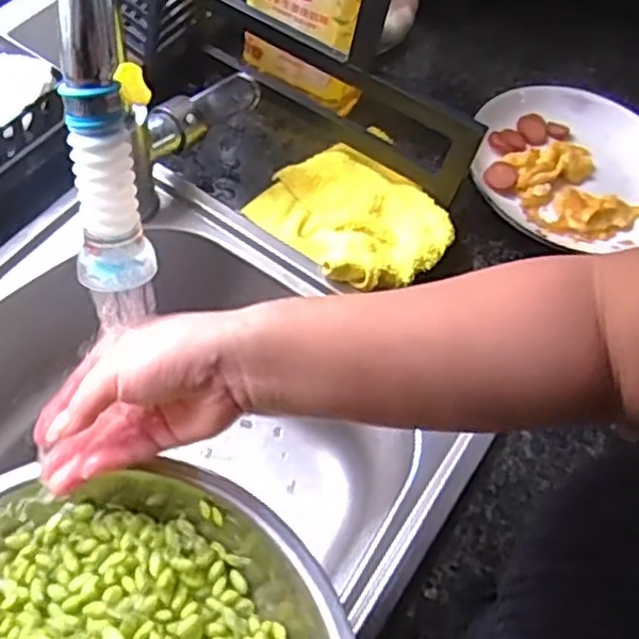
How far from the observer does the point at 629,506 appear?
0.924 ft

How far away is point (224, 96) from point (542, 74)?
386 millimetres

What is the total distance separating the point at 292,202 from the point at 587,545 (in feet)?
1.359

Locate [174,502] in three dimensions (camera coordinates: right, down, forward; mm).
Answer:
(-89, 108, 435)

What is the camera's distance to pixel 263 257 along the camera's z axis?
2.006ft

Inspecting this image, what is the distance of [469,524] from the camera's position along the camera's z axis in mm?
531

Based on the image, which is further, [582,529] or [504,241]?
[504,241]

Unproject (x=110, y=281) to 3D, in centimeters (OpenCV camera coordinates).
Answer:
(-10.7, -2.0, 35.5)

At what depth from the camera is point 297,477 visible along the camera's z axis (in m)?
0.708

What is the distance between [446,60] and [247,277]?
0.342 metres

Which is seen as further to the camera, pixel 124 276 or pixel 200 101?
pixel 200 101

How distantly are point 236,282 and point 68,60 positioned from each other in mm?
325

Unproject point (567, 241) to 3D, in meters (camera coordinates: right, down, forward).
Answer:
(0.212, -0.071, 0.656)

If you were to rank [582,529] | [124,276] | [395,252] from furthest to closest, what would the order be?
[395,252]
[124,276]
[582,529]

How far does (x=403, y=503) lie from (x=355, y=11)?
0.384 meters

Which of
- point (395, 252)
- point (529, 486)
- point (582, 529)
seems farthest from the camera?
point (395, 252)

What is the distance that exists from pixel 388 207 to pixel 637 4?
0.436 metres

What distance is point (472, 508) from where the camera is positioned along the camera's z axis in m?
0.537

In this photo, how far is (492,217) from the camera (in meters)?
0.657

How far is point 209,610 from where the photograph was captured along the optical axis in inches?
16.15

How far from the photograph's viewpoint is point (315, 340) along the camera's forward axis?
36.1 centimetres

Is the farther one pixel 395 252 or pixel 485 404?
pixel 395 252

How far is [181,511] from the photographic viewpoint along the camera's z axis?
17.12 inches
